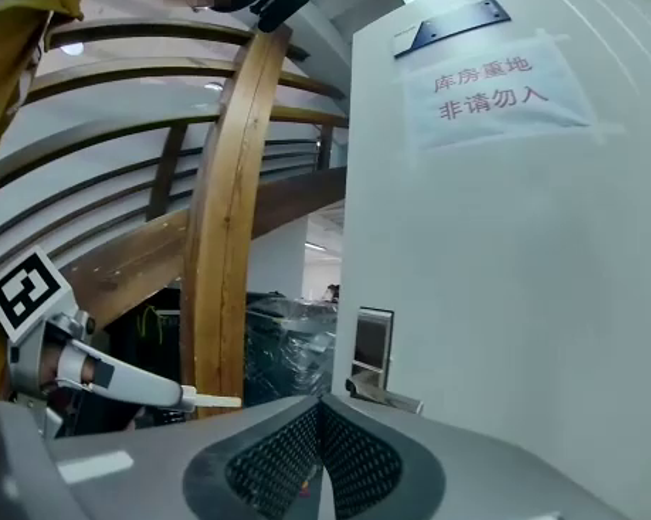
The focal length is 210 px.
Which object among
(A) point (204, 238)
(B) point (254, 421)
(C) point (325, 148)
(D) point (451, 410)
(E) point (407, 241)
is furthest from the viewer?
(C) point (325, 148)

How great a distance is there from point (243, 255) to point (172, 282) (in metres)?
0.233

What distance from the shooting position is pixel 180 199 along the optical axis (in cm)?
160.9

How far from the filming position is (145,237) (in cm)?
50.6

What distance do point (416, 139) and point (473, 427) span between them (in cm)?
46.5

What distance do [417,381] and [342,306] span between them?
19.3 cm

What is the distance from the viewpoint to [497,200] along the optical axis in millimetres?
249

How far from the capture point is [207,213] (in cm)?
53.8

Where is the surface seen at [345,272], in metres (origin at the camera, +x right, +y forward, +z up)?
(0.039, 0.418, -0.025)

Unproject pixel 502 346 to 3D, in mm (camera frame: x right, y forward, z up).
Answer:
(223, 208, -99)

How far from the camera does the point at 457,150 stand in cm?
29.9

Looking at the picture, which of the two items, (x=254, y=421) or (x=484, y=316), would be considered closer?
(x=254, y=421)

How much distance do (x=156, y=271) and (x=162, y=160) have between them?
1586 millimetres

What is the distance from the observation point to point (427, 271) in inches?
11.95

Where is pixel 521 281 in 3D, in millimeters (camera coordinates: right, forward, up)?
(242, 210, -17)

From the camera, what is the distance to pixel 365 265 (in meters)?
0.388

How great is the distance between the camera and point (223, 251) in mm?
563

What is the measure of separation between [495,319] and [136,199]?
7.063 feet

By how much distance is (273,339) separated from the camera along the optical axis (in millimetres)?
981

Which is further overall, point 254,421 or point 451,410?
point 451,410

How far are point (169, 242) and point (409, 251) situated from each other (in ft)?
2.105

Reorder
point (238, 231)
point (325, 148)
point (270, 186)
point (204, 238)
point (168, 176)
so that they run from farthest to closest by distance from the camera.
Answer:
1. point (325, 148)
2. point (168, 176)
3. point (270, 186)
4. point (238, 231)
5. point (204, 238)

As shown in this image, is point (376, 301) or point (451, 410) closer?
point (451, 410)
